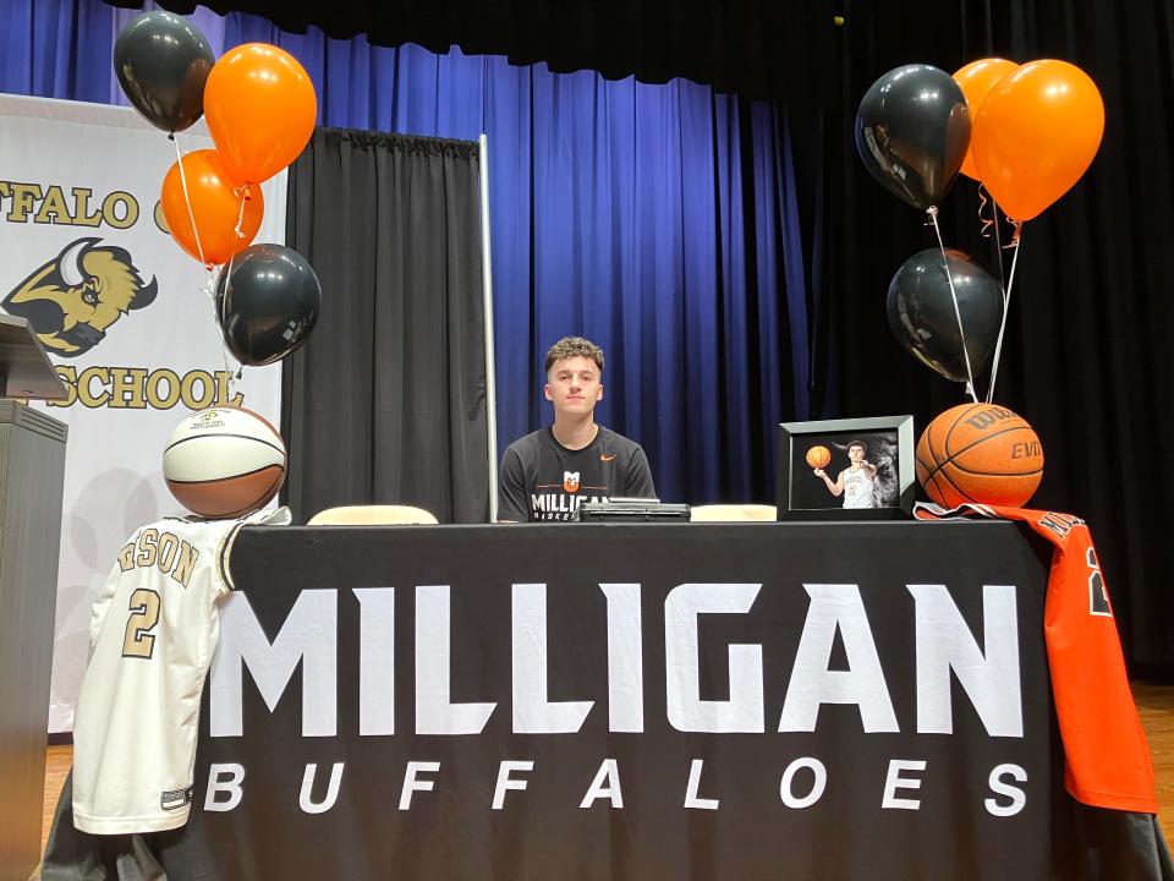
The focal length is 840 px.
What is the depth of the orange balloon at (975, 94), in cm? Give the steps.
Endpoints: (1001, 58), (961, 174)
Actual size ~ 34.3 cm
Apparent size = sqrt((1001 - 961)**2 + (174 - 58)**2) = 123 px
Distance = focal length * actual size / apparent size = 840 * 34.3 / 123 = 234.2 cm
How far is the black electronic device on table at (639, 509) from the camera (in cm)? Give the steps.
Endpoints: (576, 510), (691, 510)
Actual size ~ 24.4 cm
Apparent size = 691 - 576 = 115 px
Distance = focal length * actual size / apparent size = 840 * 24.4 / 115 = 178.2 cm
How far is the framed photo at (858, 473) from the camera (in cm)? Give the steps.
Endpoints: (777, 469), (915, 469)
Actual size ~ 30.6 cm
Apparent size = 915 - 777 = 138 px
Distance = focal length * actual size / apparent size = 840 * 30.6 / 138 = 186.3 cm
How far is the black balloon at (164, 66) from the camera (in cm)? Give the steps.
Endpoints: (169, 12), (170, 136)
Actual size ~ 33.0 cm
Apparent size = sqrt((170 - 169)**2 + (136 - 12)**2) = 124 px
Distance = focal length * actual size / apparent size = 840 * 33.0 / 124 = 223.5 cm
